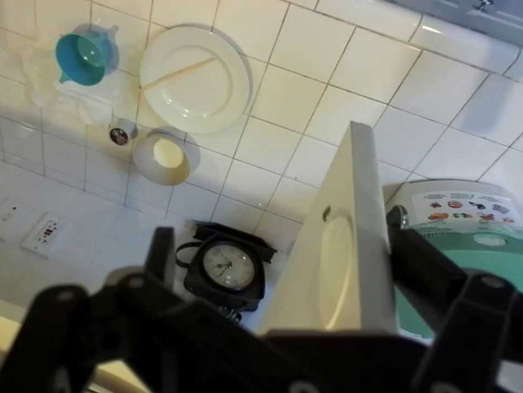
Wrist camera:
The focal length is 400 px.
Edge to edge, the turquoise cup near [84, 49] spans 10.1 centimeters.
Width-wise, the white plate near [198, 100] comes in at 21.1 centimeters.
The Euclidean distance from the turquoise cup near [84, 49] to the thin stick near [200, 64] measures 23.1 centimeters.
The camera is separated from the white plate near [198, 100] by 77.5 centimeters.
